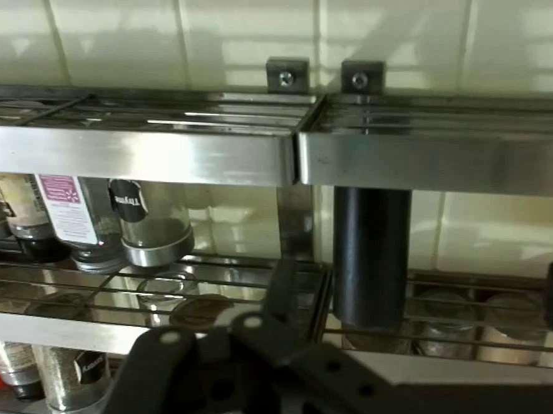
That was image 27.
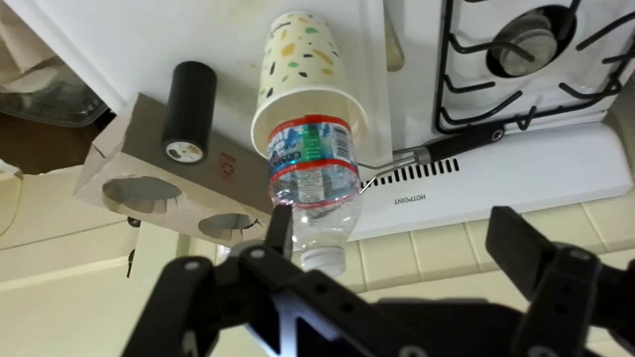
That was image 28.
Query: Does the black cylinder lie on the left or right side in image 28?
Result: Left.
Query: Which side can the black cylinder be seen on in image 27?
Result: Right.
